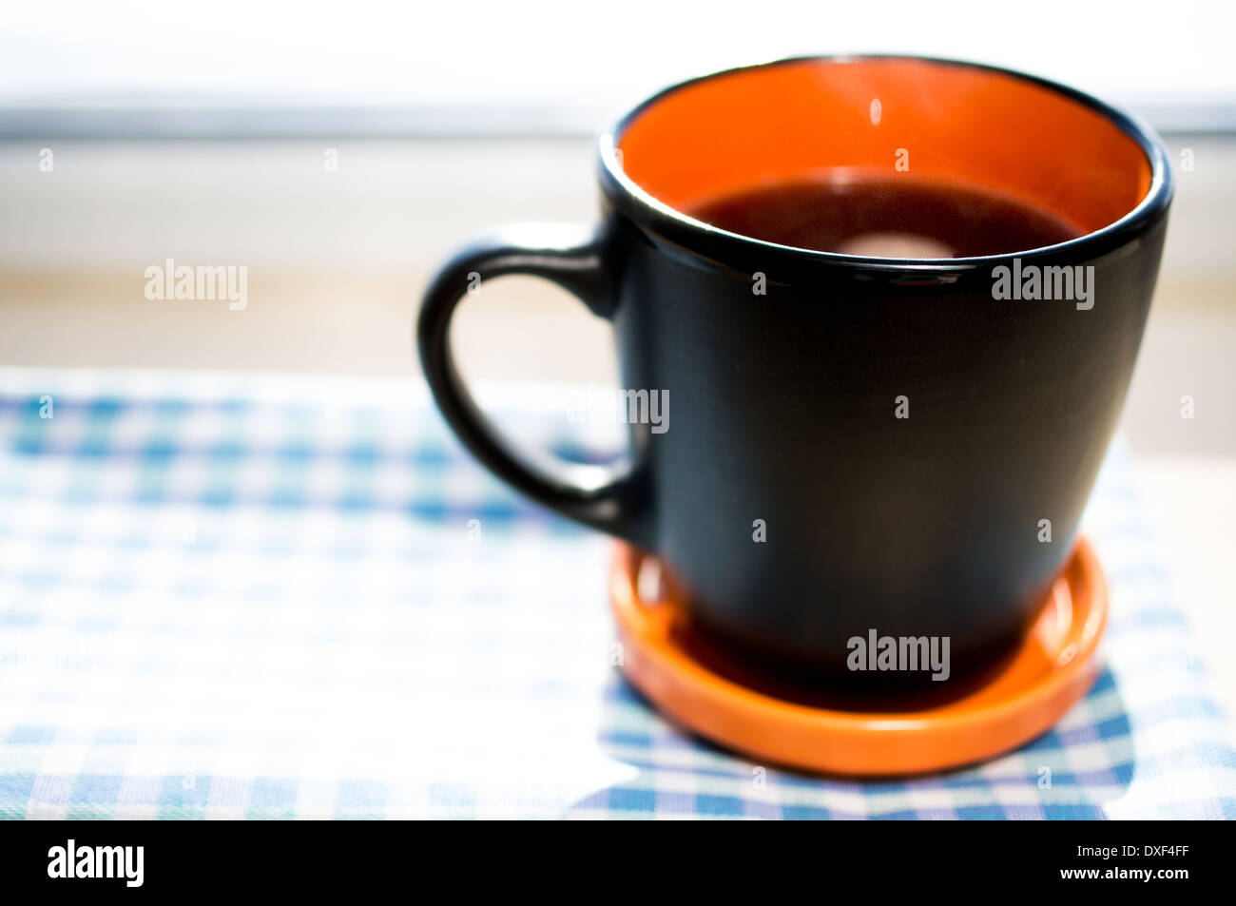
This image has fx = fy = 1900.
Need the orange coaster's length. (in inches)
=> It measures roughly 3.1 inches.
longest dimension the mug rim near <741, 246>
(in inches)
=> around 3.4 inches
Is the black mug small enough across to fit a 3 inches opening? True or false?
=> false
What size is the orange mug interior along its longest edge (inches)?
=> I make the orange mug interior about 3.6 inches.
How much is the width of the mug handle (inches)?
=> It's about 1.3 inches across.
